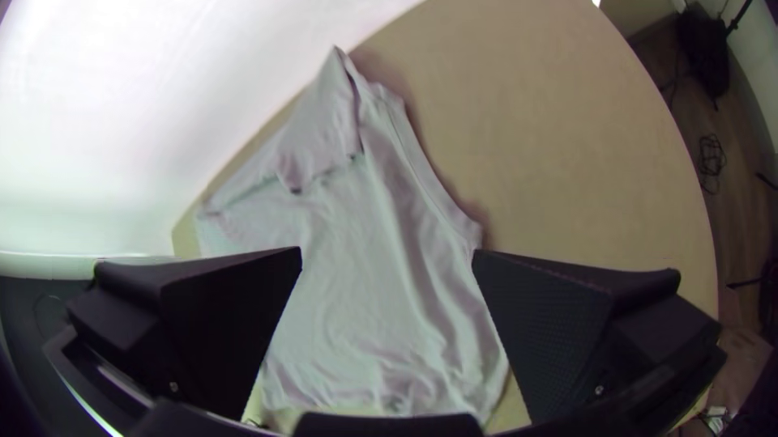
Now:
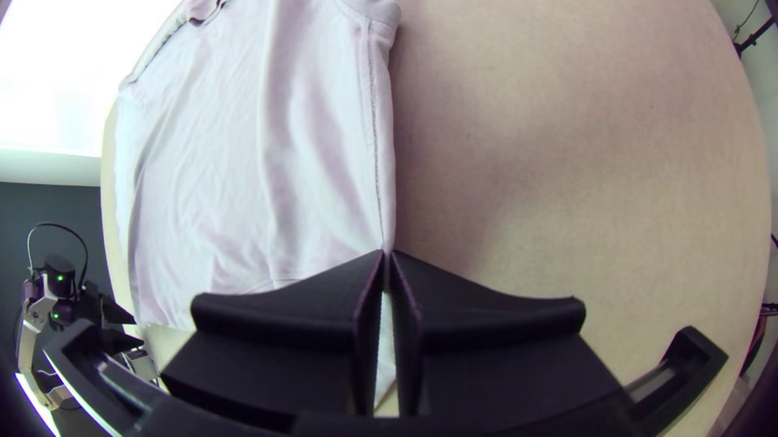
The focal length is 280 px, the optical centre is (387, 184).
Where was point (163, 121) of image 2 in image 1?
hidden
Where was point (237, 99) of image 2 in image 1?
[377, 270]
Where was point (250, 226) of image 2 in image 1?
[409, 343]
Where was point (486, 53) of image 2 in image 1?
[534, 248]
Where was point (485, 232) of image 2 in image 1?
hidden
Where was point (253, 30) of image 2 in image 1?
[370, 217]
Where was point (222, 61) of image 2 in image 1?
[347, 238]
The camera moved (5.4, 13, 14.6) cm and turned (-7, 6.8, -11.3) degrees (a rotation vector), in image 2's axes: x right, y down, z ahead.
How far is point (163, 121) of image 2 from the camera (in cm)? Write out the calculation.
In image 1: hidden, so can't triangulate
Estimated depth: about 26.3 cm
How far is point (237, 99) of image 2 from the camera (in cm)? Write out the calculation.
In image 1: (377, 270)
Lens distortion: too large to triangulate
Estimated depth: about 20.1 cm
